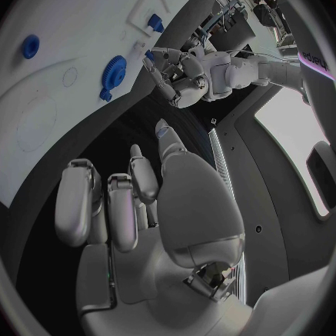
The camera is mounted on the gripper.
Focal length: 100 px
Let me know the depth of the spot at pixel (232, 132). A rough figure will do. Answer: ~7 ft.
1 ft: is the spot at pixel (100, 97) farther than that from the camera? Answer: No.
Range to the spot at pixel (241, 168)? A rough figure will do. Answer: ~5 ft.
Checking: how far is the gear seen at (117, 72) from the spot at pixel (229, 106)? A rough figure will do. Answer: ~10 ft.
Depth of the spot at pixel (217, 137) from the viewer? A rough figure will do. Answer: ~8 ft.
